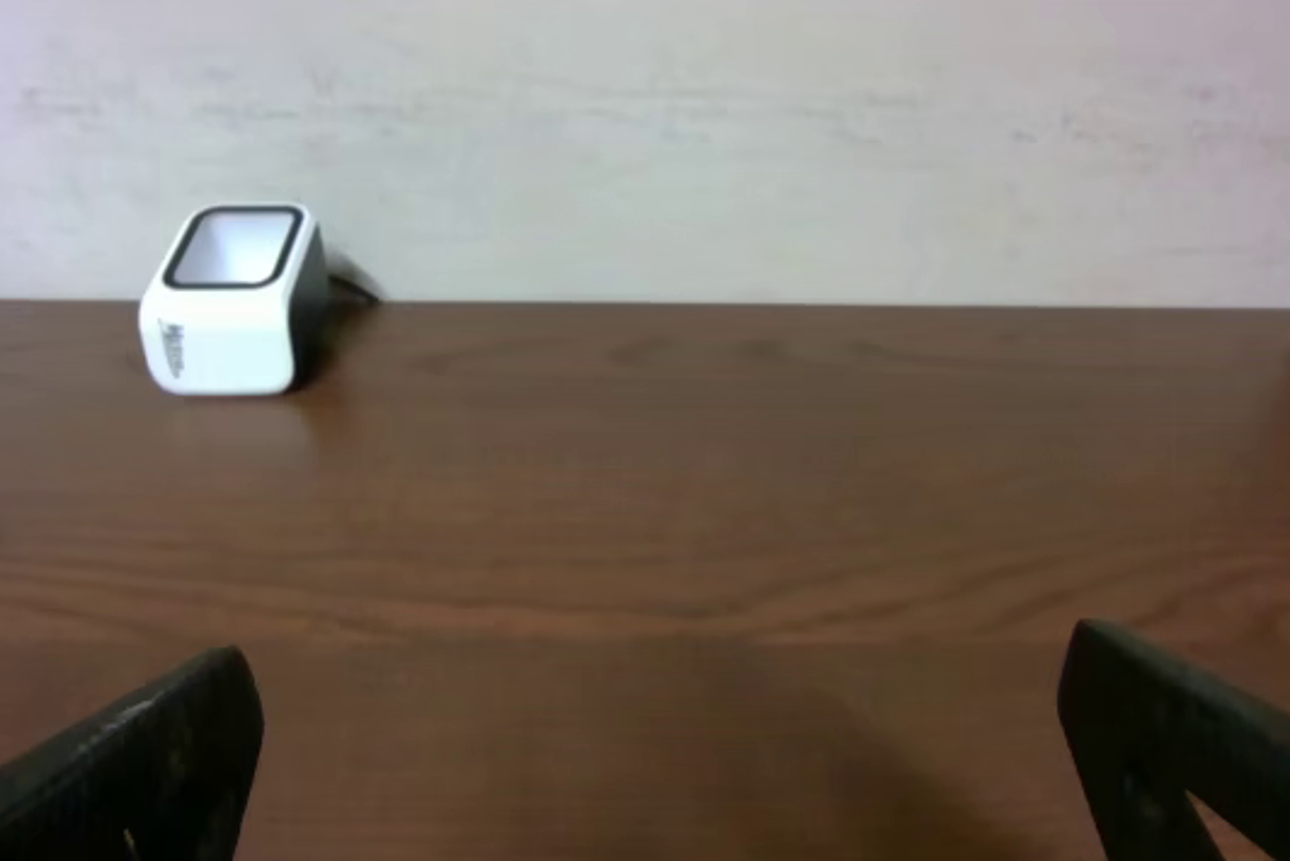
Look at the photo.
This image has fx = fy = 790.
How about the white barcode scanner at column 231, row 311, does it exceed 8 centimetres across?
A: No B: Yes
B
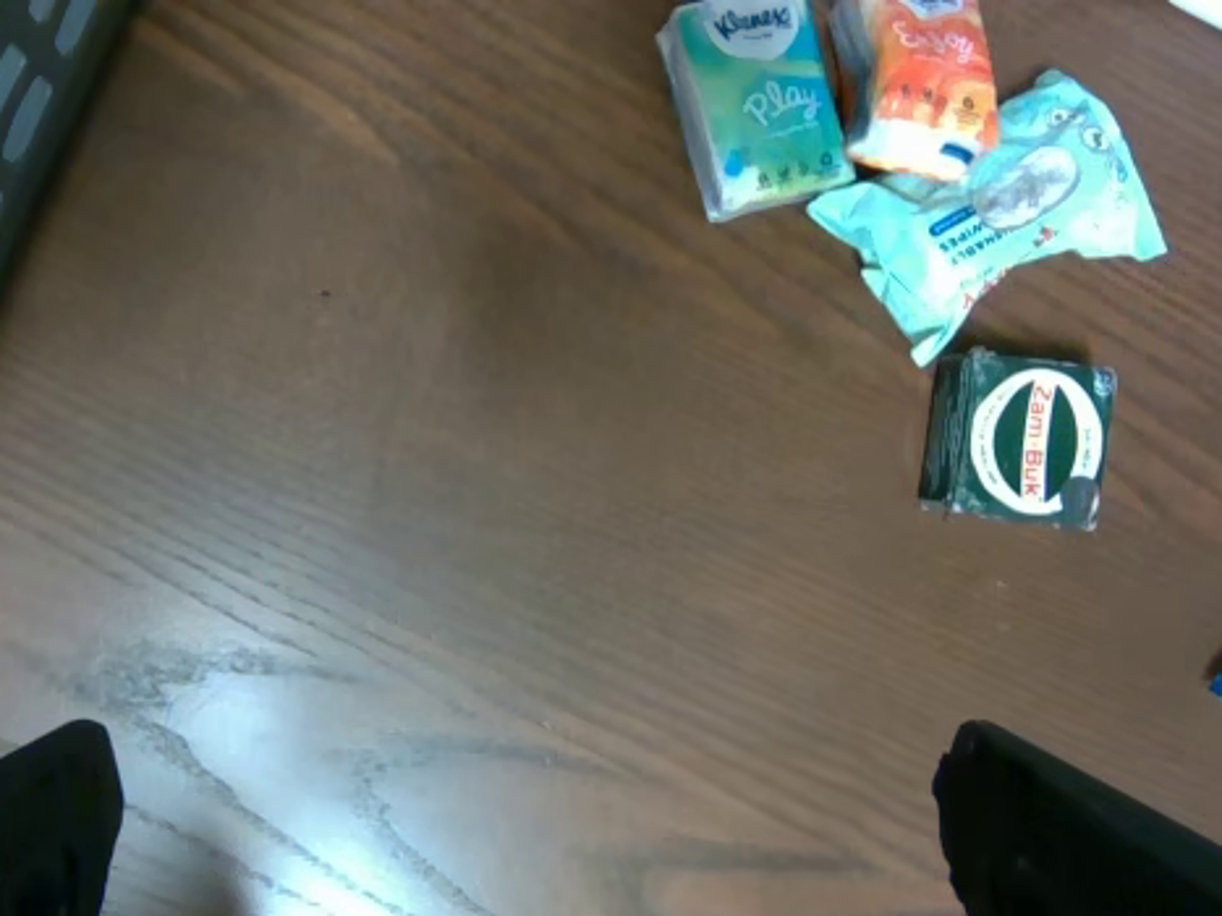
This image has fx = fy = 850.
How about the dark green packet at column 1019, row 409, does it exceed 15 centimetres across?
A: Yes B: No
B
